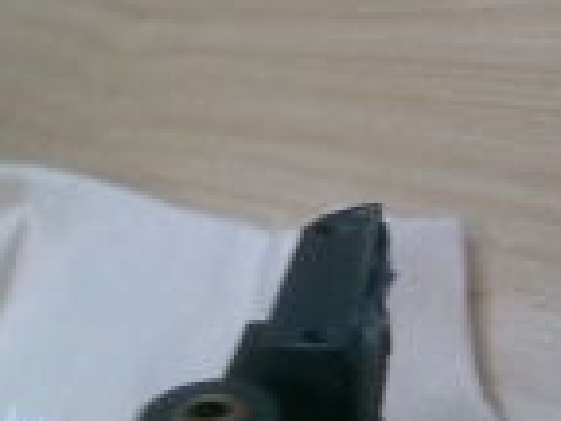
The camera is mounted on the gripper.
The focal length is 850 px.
- Say whether the spot at pixel (x=298, y=391) is located less than 0.1 meters from the camera that shot this.
(A) No (B) Yes
- B
- how far away is the spot at pixel (x=33, y=282) from the camera in this shot
(A) 1.040 meters (B) 0.099 meters (C) 0.475 meters (D) 0.217 meters
- D
- I'm trying to figure out if the spot at pixel (x=407, y=419) or the spot at pixel (x=317, y=415) is closer to the camera. Which?
(A) the spot at pixel (x=317, y=415) (B) the spot at pixel (x=407, y=419)
- A
- Tell me which of the spot at pixel (x=294, y=9) and the spot at pixel (x=44, y=79) sits nearer to the lens.
(A) the spot at pixel (x=44, y=79) (B) the spot at pixel (x=294, y=9)
- B
